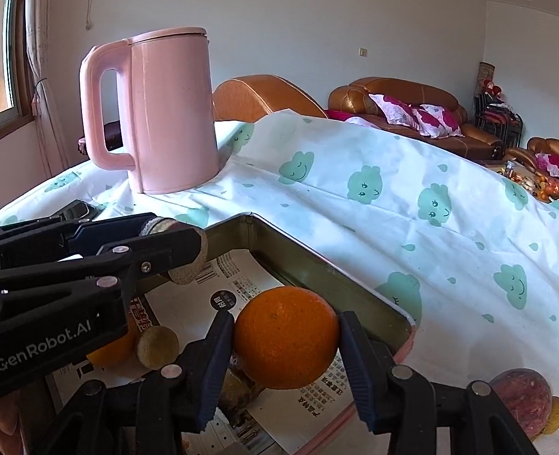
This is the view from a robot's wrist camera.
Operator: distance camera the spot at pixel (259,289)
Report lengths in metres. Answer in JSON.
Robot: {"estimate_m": 0.202}
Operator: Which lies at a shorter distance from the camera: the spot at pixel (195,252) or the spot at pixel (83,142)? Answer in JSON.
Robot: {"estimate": "spot at pixel (195,252)"}
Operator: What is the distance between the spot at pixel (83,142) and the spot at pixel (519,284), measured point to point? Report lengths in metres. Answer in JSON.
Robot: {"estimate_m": 1.930}
